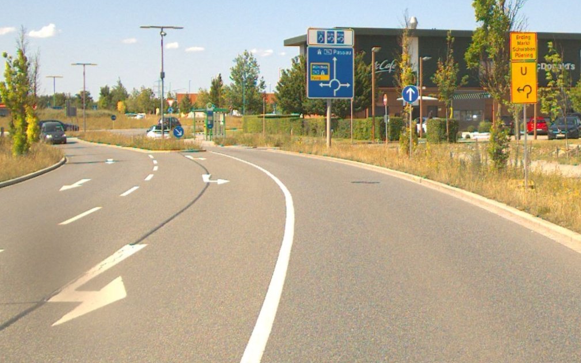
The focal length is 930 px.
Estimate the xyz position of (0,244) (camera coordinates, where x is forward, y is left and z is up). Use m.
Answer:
(12.73, 3.75, -0.77)

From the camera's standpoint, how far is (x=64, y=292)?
8.57m

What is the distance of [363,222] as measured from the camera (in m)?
14.6

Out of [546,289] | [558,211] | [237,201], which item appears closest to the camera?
[546,289]

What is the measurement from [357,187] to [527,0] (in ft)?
19.5

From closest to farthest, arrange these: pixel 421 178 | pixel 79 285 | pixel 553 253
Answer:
1. pixel 79 285
2. pixel 553 253
3. pixel 421 178

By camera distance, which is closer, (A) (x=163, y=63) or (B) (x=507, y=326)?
(B) (x=507, y=326)

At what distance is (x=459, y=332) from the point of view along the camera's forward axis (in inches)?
269

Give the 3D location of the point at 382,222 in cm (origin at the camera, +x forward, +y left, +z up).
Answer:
(1446, -142, -61)

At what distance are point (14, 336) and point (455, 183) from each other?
15.6 meters

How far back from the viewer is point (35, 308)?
8.07 m

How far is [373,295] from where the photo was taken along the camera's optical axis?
27.5 ft

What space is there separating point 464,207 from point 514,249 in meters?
5.82

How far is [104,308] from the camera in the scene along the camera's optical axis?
312 inches

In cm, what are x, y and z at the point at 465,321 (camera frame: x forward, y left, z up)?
(716, -135, -103)

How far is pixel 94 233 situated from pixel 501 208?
7.05 meters

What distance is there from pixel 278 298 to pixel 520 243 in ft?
15.7

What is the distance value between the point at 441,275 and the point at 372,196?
10.3 m

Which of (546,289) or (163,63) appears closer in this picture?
(546,289)

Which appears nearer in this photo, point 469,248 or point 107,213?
point 469,248

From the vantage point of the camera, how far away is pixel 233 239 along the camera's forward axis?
12.5m

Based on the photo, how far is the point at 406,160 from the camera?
2933 centimetres

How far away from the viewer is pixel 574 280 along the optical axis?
356 inches
